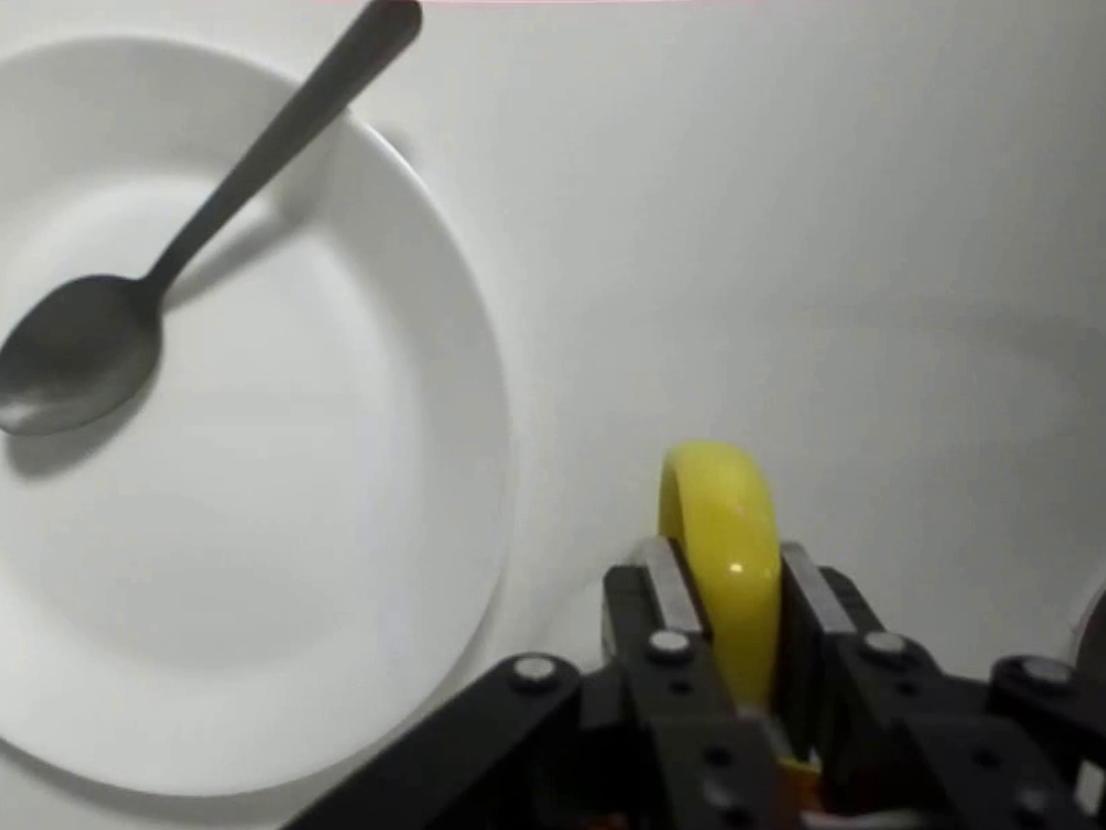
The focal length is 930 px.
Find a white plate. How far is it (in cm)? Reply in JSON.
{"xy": [179, 584], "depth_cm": 25.2}
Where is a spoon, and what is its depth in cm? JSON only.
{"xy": [77, 359], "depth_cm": 22.9}
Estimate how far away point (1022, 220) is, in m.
0.213
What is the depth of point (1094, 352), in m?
0.216
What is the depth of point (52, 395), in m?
0.229
